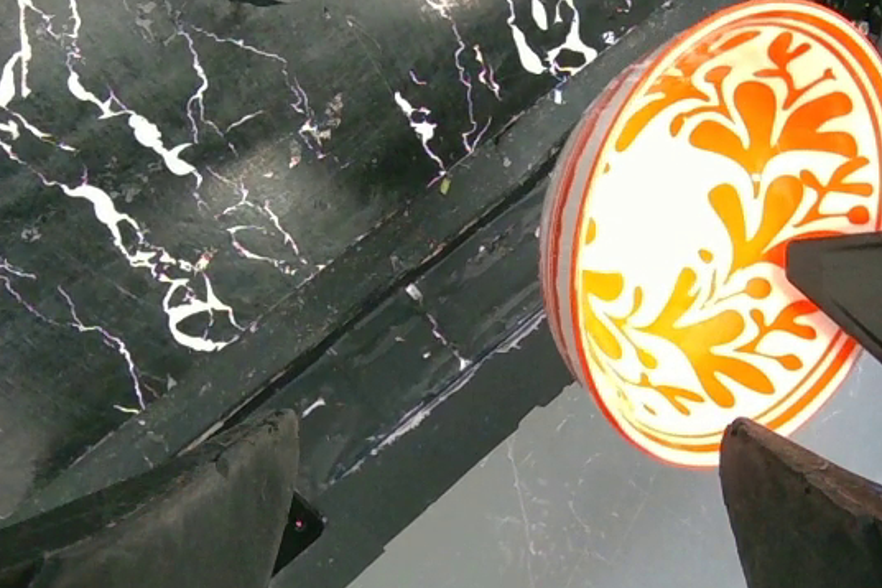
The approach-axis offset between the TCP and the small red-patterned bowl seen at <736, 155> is 9 centimeters.
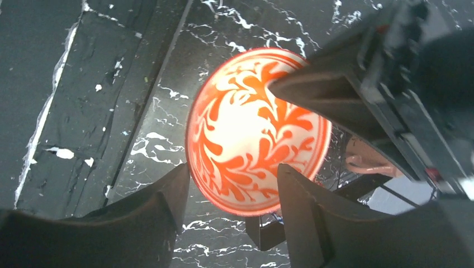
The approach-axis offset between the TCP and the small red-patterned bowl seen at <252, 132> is 5 centimeters.
